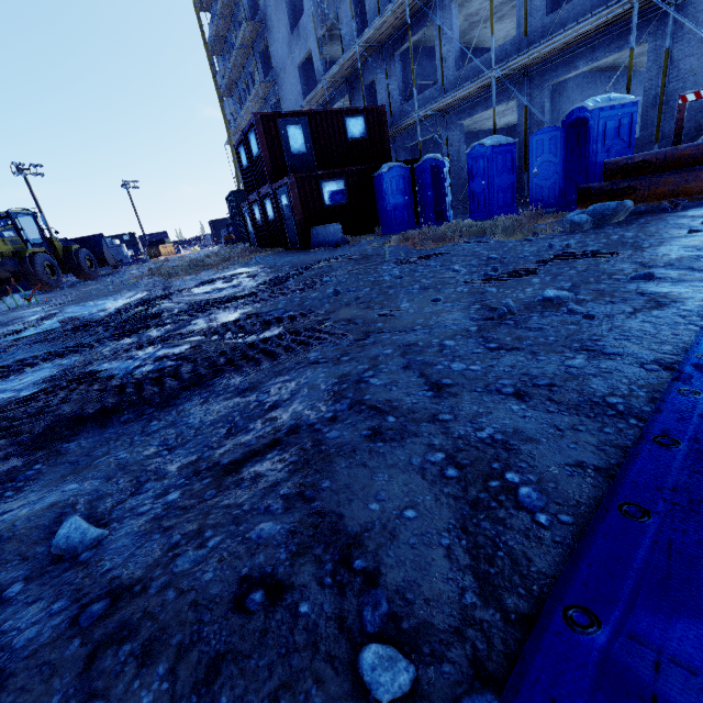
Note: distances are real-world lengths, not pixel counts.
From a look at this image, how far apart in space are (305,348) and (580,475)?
7.15ft

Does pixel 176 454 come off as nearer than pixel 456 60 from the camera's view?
Yes

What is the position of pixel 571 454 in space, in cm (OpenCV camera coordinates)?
(78, 36, 124)

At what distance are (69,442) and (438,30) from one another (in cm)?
1877

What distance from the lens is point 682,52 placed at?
8.64 meters

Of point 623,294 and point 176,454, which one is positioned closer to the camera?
point 176,454

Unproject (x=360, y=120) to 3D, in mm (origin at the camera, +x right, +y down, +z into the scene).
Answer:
(413, -10227, 15547)

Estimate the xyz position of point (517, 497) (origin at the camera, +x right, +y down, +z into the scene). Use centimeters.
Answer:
(53, 46, 111)

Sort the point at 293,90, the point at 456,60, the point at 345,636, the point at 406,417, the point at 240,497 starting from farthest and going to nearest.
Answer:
1. the point at 293,90
2. the point at 456,60
3. the point at 406,417
4. the point at 240,497
5. the point at 345,636

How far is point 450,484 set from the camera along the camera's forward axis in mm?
1211

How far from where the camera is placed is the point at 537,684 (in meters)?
0.68

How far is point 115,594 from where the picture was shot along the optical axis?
107 cm

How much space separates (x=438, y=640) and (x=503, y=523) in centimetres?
38

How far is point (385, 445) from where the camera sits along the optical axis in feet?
4.86

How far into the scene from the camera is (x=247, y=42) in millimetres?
30672

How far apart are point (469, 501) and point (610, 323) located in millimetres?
1783

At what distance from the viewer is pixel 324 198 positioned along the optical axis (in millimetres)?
13219

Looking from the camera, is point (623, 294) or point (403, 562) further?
point (623, 294)

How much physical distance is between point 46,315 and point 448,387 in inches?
400

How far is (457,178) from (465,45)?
30.0ft

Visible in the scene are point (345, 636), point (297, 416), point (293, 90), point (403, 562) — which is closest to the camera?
point (345, 636)

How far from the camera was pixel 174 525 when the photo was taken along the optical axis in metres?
1.33

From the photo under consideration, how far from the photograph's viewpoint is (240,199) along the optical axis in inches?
1377
